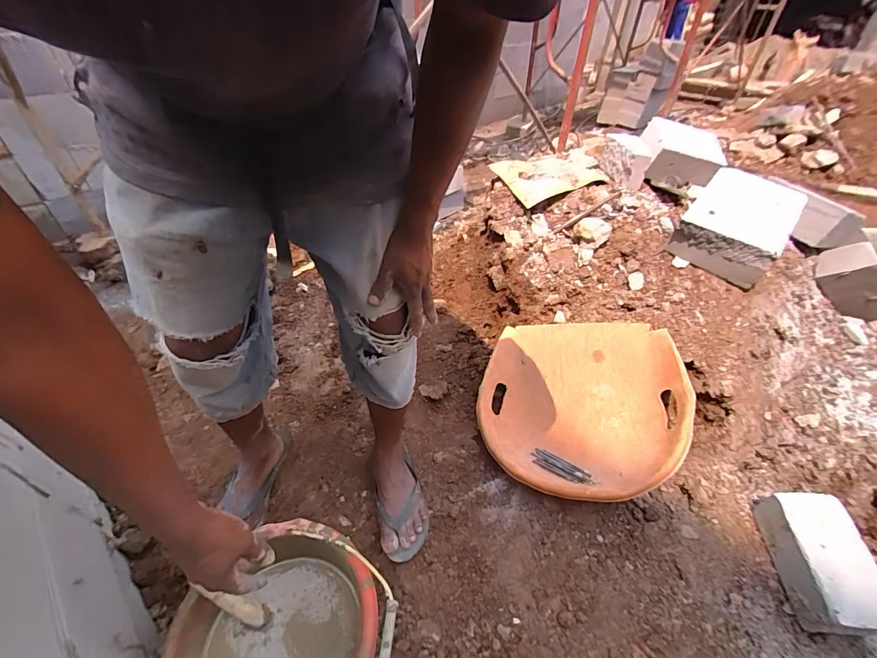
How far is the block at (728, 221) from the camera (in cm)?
98.3
